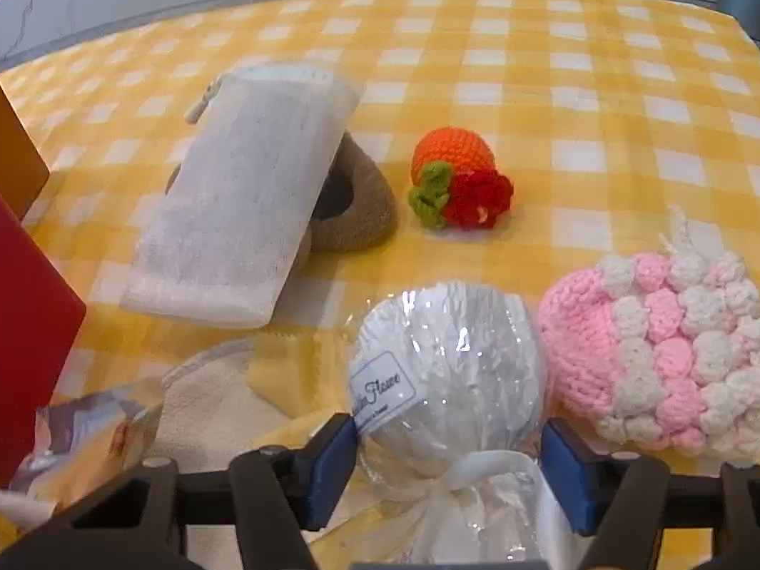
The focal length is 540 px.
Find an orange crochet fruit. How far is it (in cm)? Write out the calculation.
Location: (457, 145)
Endpoints: (412, 159), (487, 144)
Span in pixels = √((487 − 412)² + (159 − 144)²) = 76 px
True span ≈ 3.7 cm
Distance = focal length × true span ÷ span in pixels = 540 × 3.7 ÷ 76 = 26.3 cm
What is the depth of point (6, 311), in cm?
18.7
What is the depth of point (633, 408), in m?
0.17
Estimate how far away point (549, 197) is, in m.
0.27
